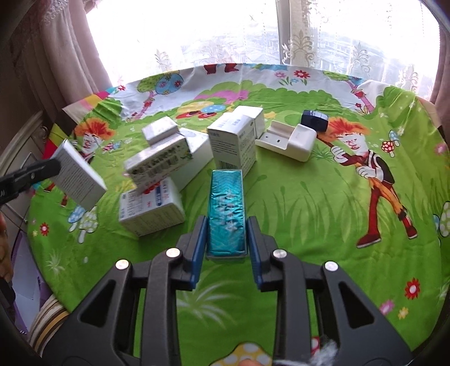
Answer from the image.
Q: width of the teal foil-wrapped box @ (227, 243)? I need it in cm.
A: 2.5 cm.
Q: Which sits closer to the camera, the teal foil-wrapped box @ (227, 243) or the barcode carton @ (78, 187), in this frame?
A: The teal foil-wrapped box.
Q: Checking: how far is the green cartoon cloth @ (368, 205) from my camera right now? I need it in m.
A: 0.162 m.
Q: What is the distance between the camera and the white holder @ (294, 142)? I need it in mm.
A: 216 mm.
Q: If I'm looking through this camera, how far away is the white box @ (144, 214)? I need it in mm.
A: 159 mm.
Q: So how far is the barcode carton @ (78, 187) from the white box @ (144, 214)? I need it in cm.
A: 8.9 cm.
